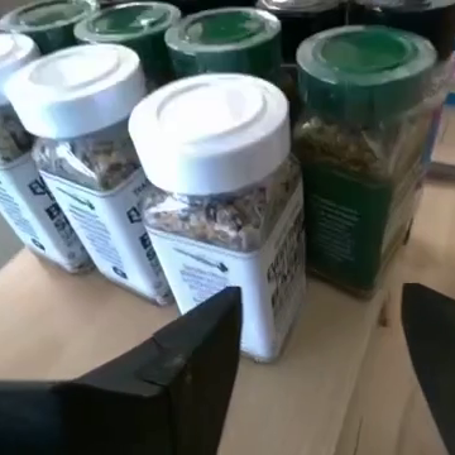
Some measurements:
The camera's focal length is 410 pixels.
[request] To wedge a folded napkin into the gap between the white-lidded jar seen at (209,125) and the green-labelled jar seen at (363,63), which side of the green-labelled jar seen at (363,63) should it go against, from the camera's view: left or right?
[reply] left
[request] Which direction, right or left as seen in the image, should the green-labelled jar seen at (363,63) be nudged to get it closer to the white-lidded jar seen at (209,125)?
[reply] left
